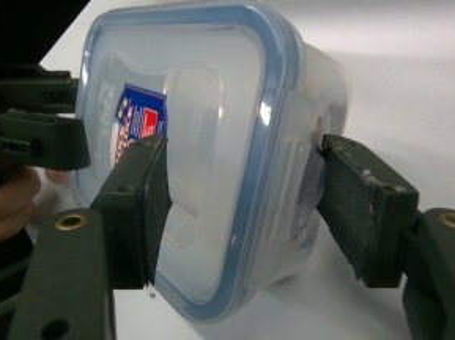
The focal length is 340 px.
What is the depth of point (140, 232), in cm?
6.9
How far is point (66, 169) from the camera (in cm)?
14.6
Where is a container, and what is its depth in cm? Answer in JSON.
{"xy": [205, 74], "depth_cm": 9.7}
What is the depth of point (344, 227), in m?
0.09
